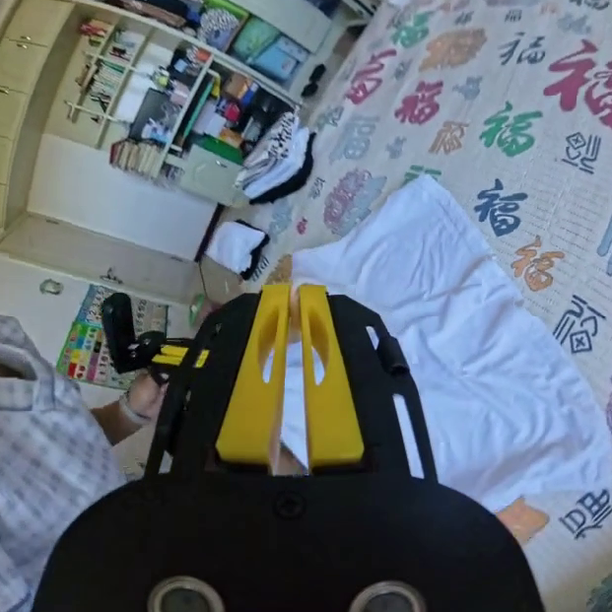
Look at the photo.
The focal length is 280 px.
Q1. How far is pixel (170,283) from where the picture was taken? I need it in cm.
A1. 234.9 cm

Q2. Of the two, pixel (502,170) and pixel (158,115), which is closest to the camera?
A2. pixel (502,170)

Q3. How much deeper does pixel (465,384) sit in the image than pixel (203,433)? I need it in cm.
A3. 24.2 cm

Q4. So how much further back is pixel (310,99) than pixel (508,93), then? I need it in cm.
A4. 145.1 cm

